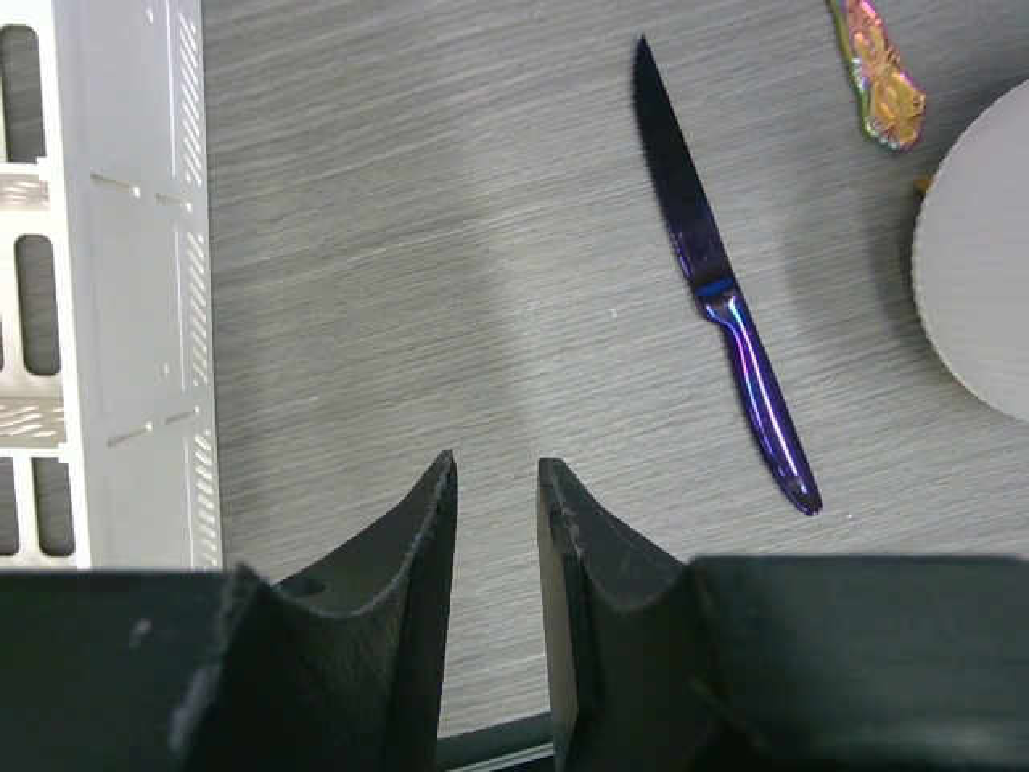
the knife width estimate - 1.8 centimeters
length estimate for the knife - 20.0 centimeters
